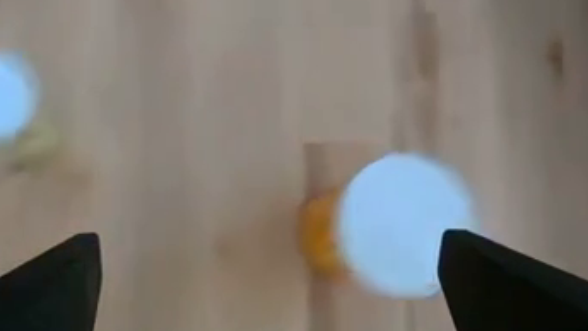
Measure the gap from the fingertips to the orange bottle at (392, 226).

Something like 0.073 meters.

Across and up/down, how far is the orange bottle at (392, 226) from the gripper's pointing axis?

Move 0.039 meters right and 0.022 meters down.

